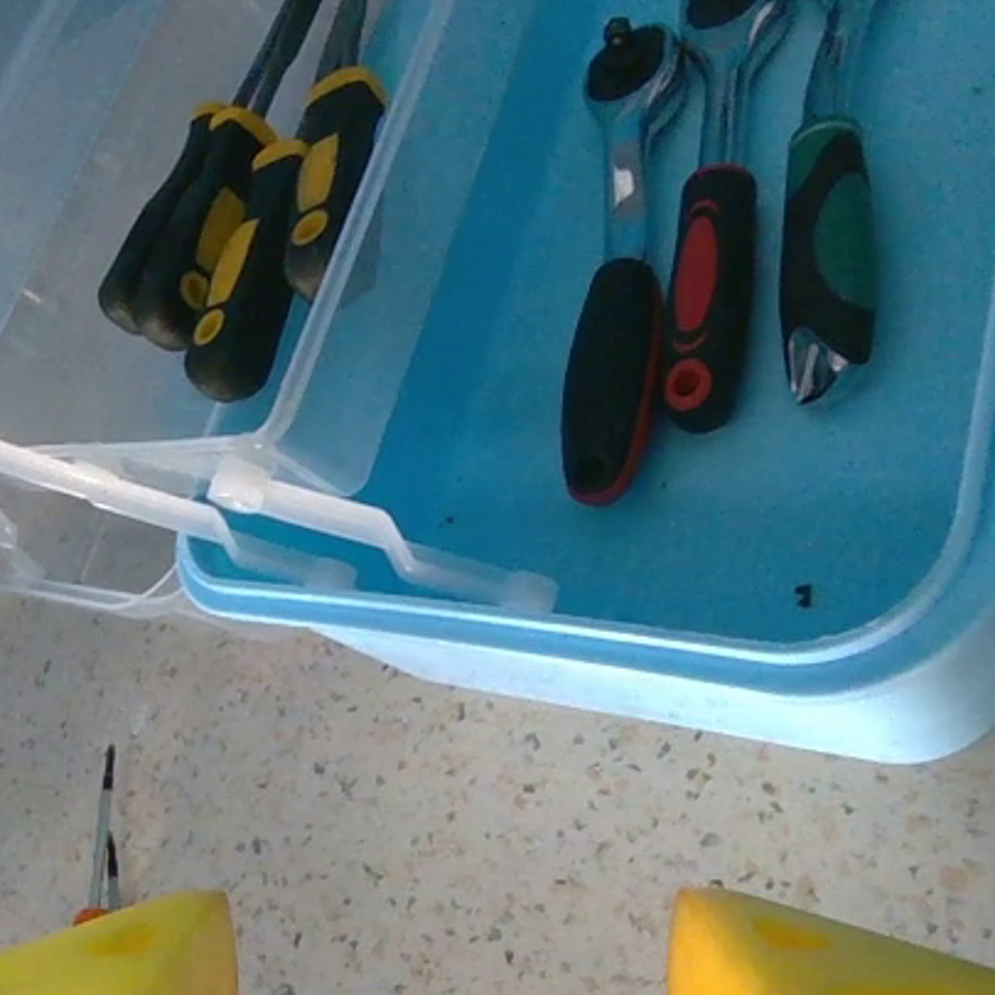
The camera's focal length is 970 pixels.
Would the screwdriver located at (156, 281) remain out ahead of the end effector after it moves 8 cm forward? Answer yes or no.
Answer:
yes
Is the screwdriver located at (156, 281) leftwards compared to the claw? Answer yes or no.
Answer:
yes
